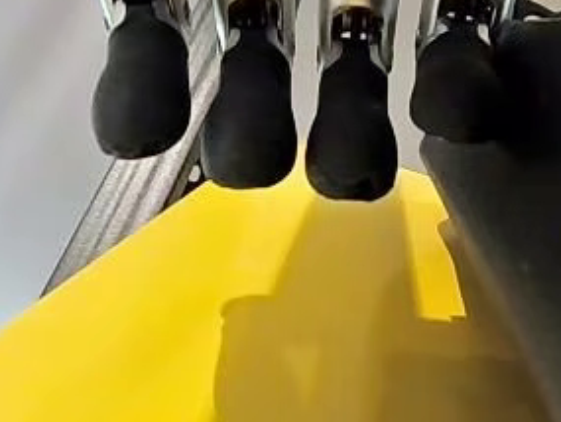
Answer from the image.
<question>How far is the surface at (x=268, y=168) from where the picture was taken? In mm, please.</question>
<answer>95 millimeters</answer>
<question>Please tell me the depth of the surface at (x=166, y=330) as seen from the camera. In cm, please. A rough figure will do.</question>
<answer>12 centimeters</answer>
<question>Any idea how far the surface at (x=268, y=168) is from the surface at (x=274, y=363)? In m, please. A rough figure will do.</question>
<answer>0.04 meters</answer>
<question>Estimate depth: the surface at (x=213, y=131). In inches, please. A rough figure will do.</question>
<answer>4 inches</answer>
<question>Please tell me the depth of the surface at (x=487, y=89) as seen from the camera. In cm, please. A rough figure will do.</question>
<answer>10 centimeters</answer>
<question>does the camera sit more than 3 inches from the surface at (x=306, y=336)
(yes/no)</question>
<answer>Yes</answer>
